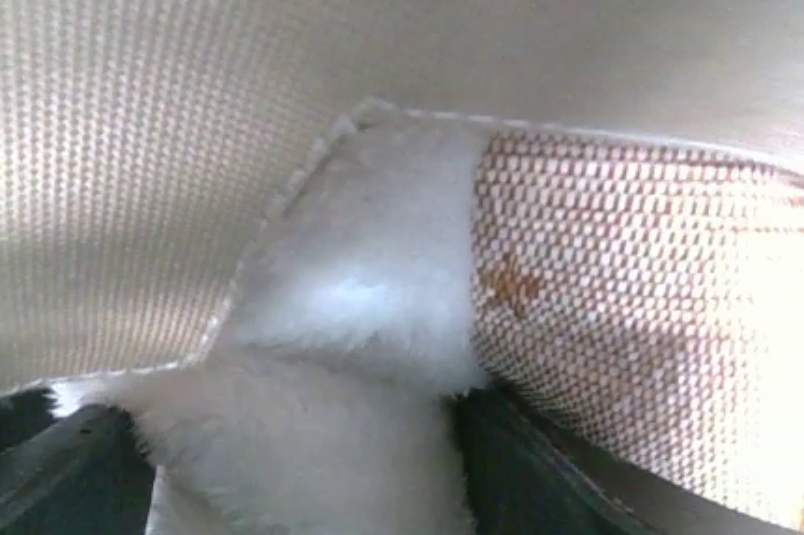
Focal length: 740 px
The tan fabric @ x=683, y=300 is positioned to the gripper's right.
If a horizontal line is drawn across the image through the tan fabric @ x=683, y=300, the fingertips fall below it.
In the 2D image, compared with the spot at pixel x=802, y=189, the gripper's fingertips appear lower.
